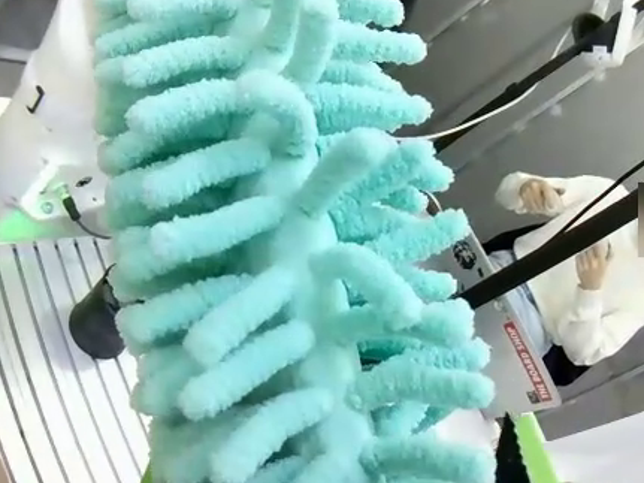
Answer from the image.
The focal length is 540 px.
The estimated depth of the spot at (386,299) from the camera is 100 millimeters.
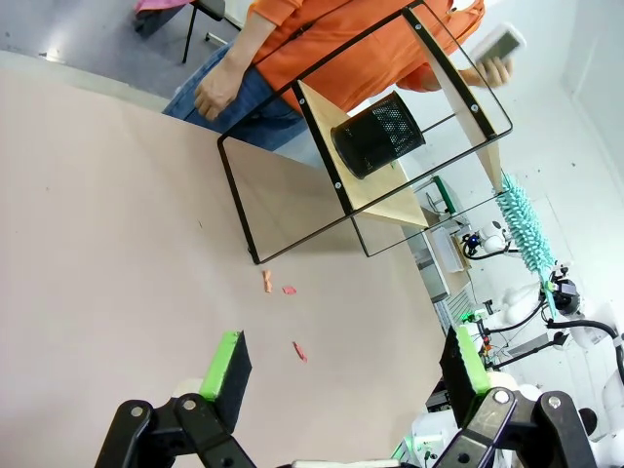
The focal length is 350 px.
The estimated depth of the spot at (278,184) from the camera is 622 millimeters.
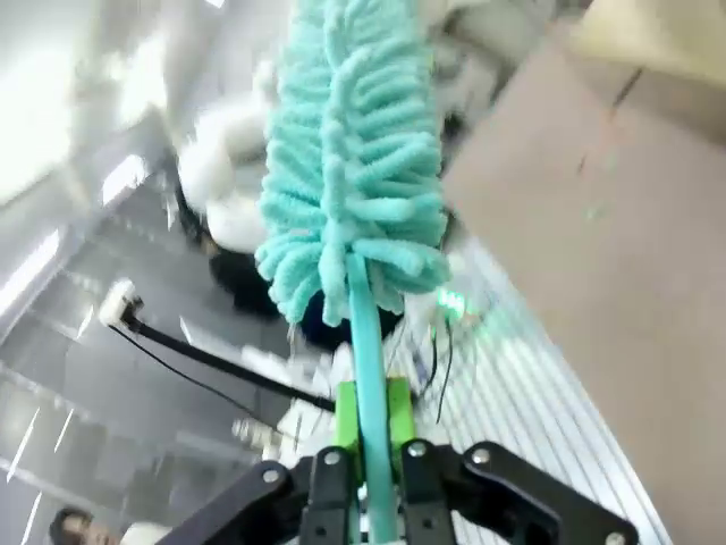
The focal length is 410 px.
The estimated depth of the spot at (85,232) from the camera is 3195 millimeters.
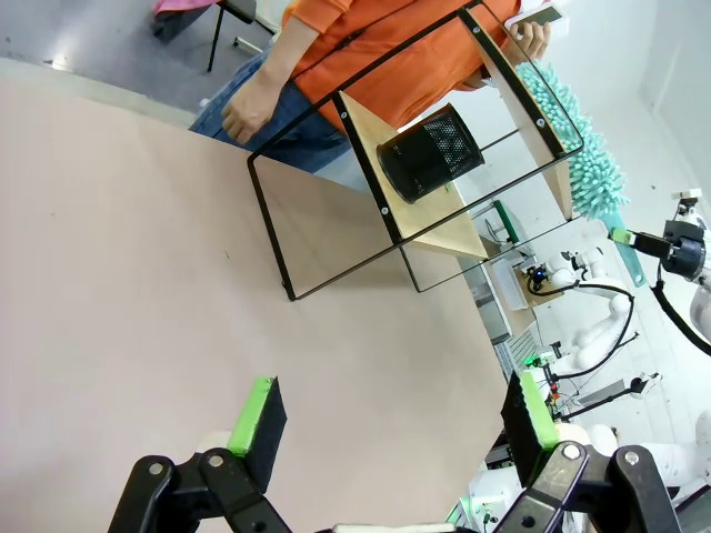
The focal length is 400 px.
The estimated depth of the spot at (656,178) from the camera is 3319 millimeters.
